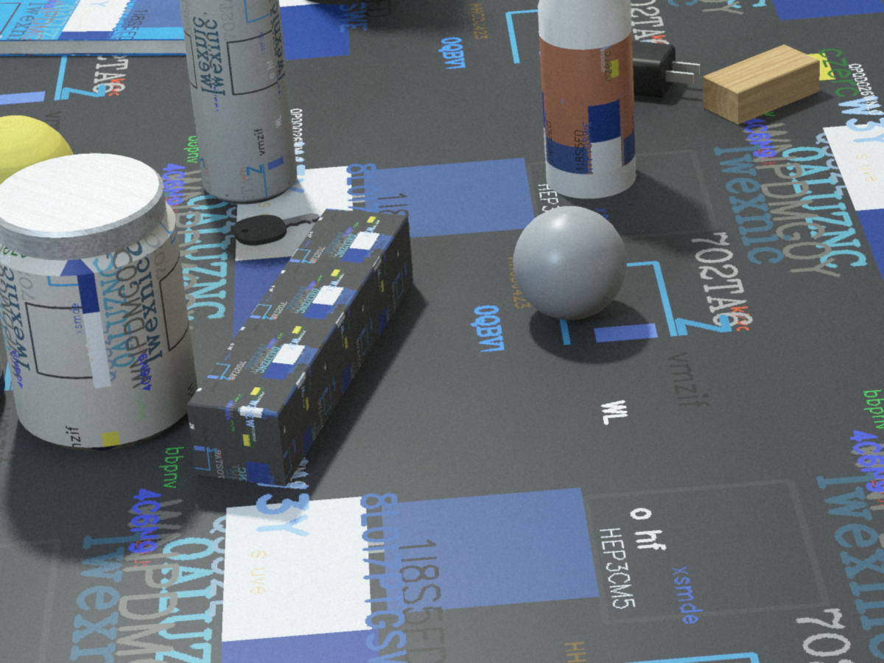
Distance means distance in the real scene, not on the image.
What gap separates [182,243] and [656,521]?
0.368 meters

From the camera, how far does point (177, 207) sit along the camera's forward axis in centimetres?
144.7

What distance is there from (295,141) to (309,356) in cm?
31.1

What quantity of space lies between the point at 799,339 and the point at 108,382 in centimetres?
33.8

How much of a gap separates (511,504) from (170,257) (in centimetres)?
19.6

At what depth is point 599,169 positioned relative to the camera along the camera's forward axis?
1416 mm

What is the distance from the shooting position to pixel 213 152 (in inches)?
56.29

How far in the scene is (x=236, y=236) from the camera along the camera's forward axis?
55.52 inches

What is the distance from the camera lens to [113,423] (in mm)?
1226

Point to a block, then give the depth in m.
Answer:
(761, 84), 1.487 m

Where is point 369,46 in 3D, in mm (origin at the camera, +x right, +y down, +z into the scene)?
(-45, -176, 1615)

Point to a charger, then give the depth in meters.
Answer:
[658,68], 1.513 meters

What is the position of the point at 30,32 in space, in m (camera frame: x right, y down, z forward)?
(-0.257, -0.187, 1.638)

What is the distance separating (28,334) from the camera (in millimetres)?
1209

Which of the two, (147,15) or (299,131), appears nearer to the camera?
(299,131)

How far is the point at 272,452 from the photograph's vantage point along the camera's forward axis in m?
1.194

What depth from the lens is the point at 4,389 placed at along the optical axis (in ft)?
4.204

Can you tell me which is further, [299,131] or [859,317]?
[299,131]
